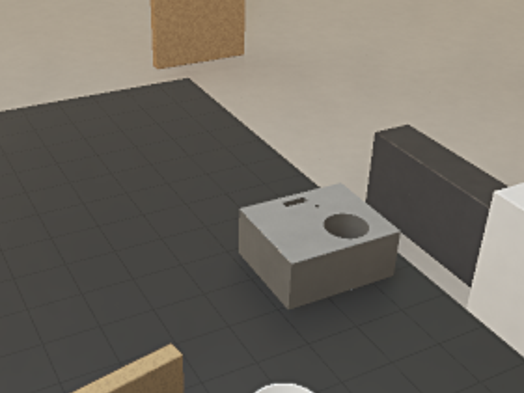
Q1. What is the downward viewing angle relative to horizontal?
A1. 31 deg

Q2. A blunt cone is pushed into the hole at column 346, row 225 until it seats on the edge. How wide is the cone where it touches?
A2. 45 millimetres

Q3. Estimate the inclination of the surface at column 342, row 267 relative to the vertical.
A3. 0 deg

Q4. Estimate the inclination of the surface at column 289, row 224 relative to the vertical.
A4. 90 deg

